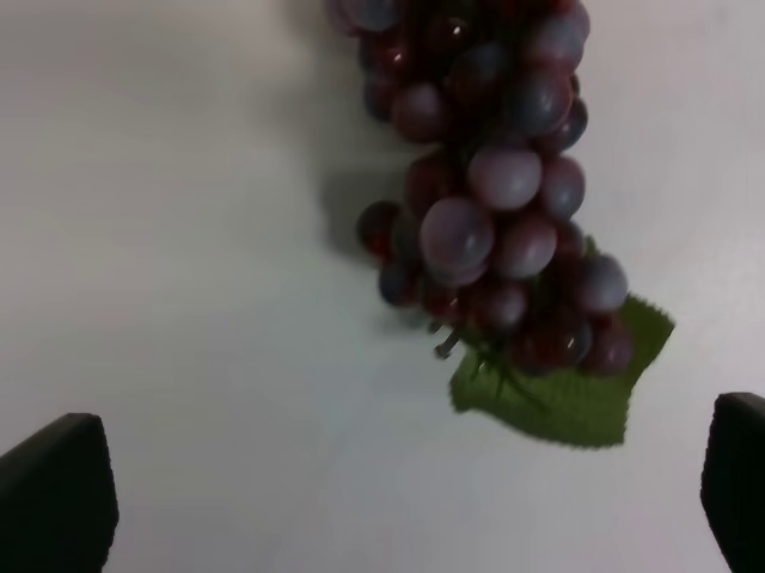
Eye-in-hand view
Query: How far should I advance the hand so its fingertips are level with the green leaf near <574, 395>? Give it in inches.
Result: For the fingertips to be even with the green leaf near <574, 395>, the arm must advance 4 in.
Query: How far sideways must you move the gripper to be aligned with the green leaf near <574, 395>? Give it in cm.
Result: To line the gripper up with the green leaf near <574, 395>, it needs to move 5 cm to the right.
